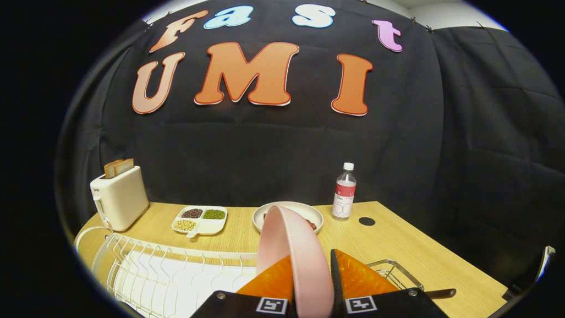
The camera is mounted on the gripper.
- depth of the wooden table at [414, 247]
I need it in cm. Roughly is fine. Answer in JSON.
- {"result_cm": 30}
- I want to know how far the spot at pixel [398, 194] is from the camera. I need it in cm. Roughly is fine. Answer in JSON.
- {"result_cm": 66}
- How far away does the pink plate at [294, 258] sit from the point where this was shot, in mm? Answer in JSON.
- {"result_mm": 92}
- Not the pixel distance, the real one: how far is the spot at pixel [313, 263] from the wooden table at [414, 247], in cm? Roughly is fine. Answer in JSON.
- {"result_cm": 40}
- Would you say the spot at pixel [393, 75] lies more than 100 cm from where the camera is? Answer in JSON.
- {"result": false}
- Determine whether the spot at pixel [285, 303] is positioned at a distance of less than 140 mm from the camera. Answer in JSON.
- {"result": true}
